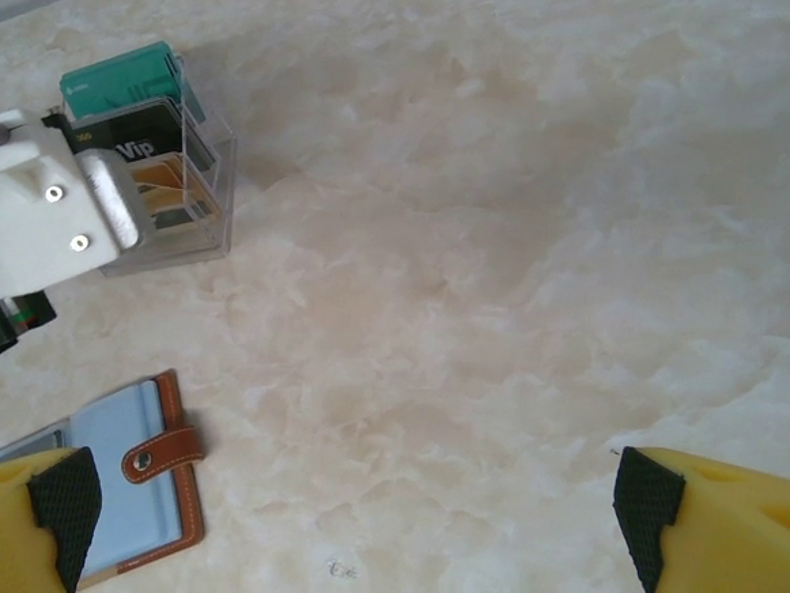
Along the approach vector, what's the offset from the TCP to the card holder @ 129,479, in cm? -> Approximately 14.1cm.
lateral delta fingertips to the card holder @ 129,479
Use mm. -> Left: 122mm.
